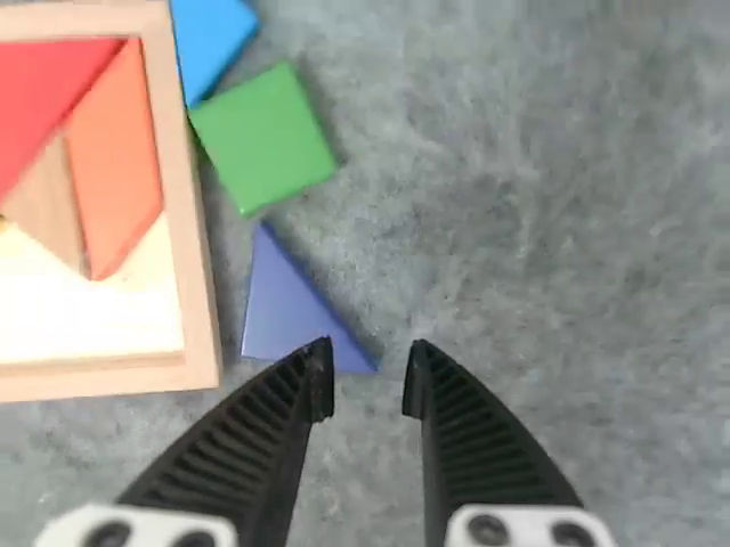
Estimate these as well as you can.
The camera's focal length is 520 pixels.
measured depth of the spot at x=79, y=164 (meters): 0.16
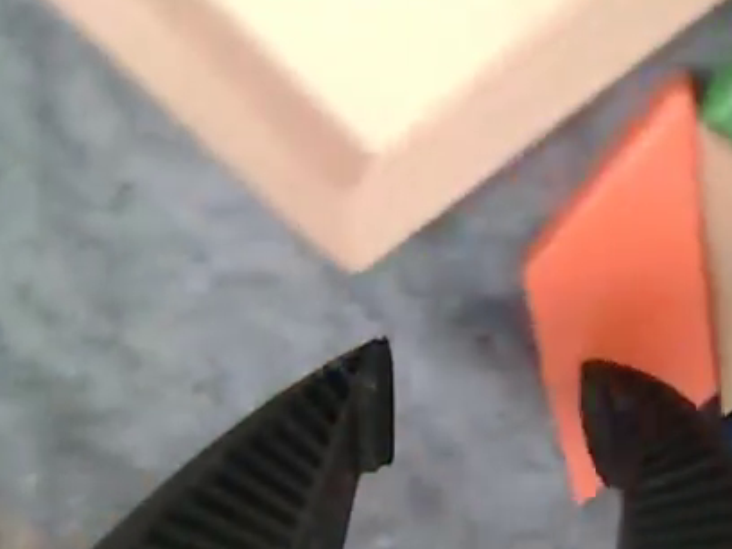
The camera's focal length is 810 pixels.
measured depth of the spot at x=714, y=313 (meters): 0.11
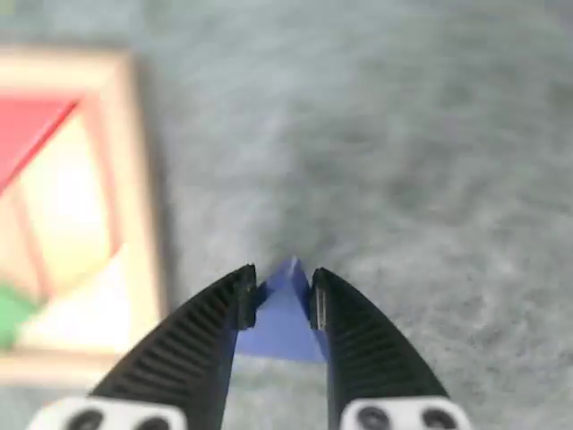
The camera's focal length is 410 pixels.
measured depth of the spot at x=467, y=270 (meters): 0.14
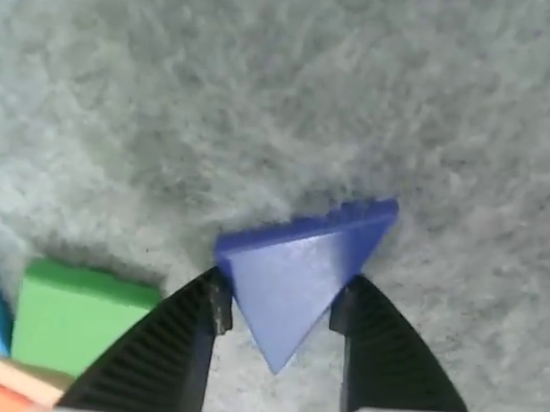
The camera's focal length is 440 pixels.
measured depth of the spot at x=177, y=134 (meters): 0.10
